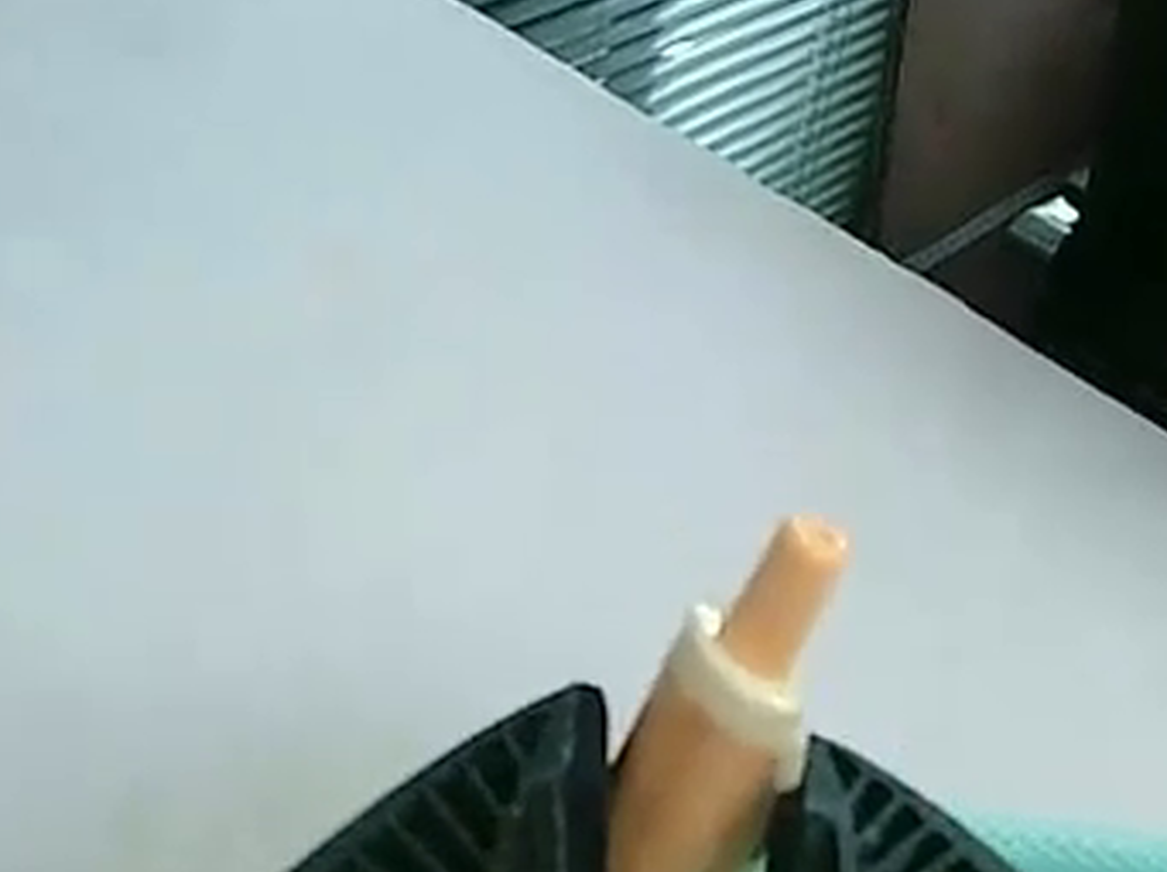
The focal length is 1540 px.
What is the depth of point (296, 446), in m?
0.417
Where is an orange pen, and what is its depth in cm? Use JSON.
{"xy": [775, 589], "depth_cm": 13.3}
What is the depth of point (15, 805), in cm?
33.9
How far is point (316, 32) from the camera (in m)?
0.538
